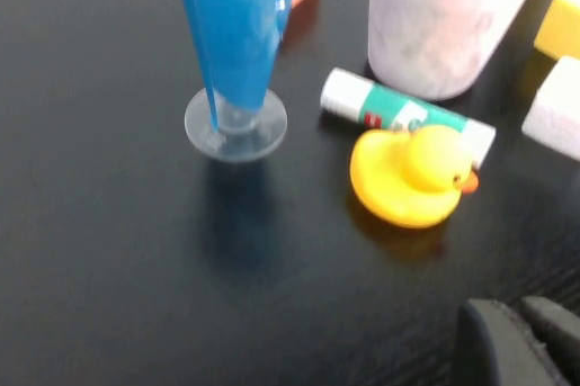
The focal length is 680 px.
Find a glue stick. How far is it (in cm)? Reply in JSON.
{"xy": [404, 111], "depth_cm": 32.4}
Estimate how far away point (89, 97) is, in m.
0.355
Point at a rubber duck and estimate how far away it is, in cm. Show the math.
Position in the image: (409, 176)
Edges: (352, 182), (474, 172)
Span in pixels = √((474 − 352)² + (182 − 172)²) = 122 px
Real span ≈ 5.2 cm
Depth = focal length × real span ÷ span in pixels = 680 × 5.2 ÷ 122 = 29.0 cm
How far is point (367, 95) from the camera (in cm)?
33.1
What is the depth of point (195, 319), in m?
0.275
